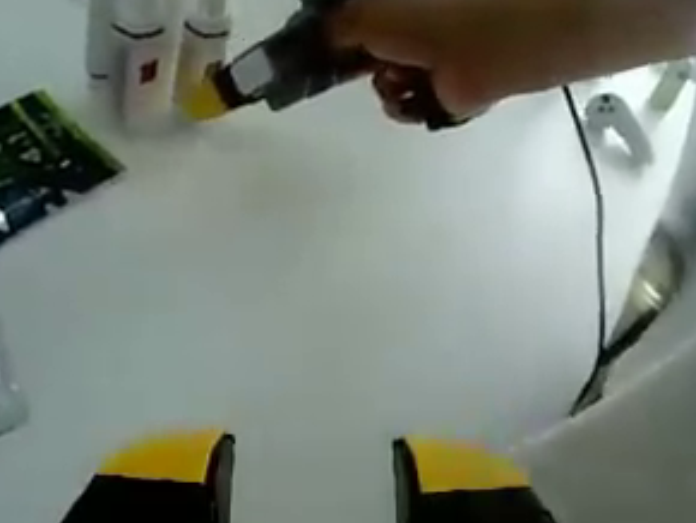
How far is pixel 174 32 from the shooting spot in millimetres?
302

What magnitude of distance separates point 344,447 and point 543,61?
0.700 ft

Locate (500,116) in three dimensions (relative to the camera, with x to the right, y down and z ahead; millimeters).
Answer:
(179, -165, 554)

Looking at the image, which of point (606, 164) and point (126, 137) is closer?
point (126, 137)

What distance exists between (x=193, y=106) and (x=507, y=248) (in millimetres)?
262

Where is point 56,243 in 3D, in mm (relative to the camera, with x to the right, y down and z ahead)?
(-167, -7, 258)

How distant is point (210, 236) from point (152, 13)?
0.487ft

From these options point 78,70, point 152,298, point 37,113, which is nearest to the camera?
point 152,298

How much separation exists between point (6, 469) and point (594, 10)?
1.108ft

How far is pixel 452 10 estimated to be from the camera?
0.224 metres

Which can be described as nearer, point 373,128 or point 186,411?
point 186,411

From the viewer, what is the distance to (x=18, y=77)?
1.085 feet

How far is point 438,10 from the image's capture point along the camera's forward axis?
0.227 meters

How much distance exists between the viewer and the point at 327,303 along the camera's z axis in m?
0.302

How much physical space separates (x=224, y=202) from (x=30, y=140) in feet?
0.488

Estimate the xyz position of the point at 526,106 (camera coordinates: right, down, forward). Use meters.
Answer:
(0.234, -0.195, 0.608)

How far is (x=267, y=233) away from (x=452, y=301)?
13.0cm

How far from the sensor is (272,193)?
0.345 meters

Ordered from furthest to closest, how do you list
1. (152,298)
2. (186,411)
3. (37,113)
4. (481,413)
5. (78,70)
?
1. (78,70)
2. (37,113)
3. (481,413)
4. (152,298)
5. (186,411)

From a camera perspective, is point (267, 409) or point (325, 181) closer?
point (267, 409)

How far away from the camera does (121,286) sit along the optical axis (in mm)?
259

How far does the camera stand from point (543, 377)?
1.044 feet

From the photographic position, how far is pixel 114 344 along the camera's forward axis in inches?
9.32
